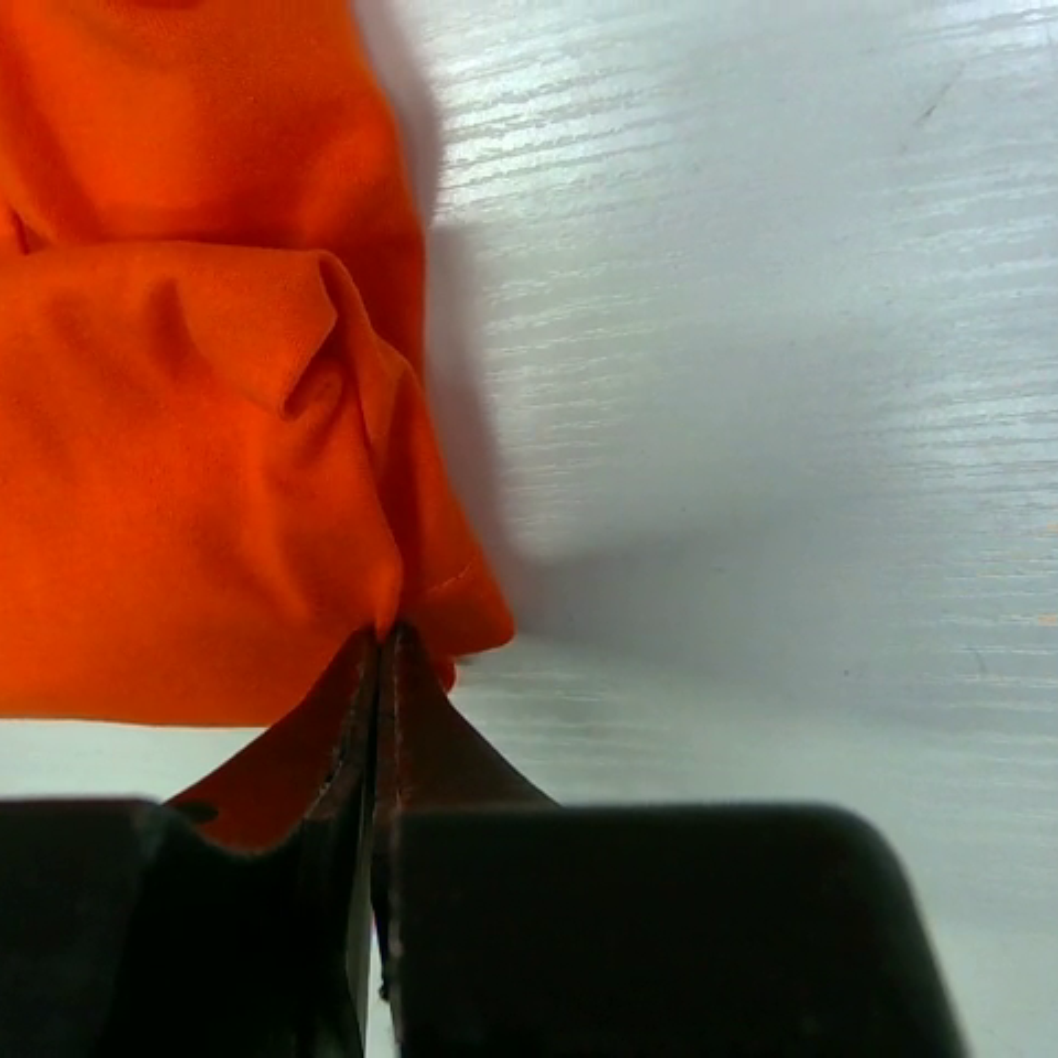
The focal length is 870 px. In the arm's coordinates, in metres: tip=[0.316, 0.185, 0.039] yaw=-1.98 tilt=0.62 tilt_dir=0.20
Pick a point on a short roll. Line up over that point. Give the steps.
Short roll: pixel (36, 510)
Where the gripper would land: (411, 606)
Error right in the picture ≈ -0.060 m
Error up in the picture ≈ 0.021 m
Picture right, in the arm's axes = (cos(yaw), sin(yaw)) = (cos(-1.98), sin(-1.98)) = (-0.398, -0.917)
Picture up, in the arm's axes = (-sin(yaw), cos(yaw)) = (0.917, -0.398)
Move = error right × picture right + error up × picture up = -0.060 × (-0.398, -0.917) + 0.021 × (0.917, -0.398) = (0.043, 0.047) m
Goal = tip + move = (0.316, 0.185) + (0.043, 0.047) = (0.359, 0.232) m
Distance to move = √(0.043² + 0.047²) = 0.064 m
Lined up to begin with (within 0.02 m)? 0.064 ≥ 0.02, so no
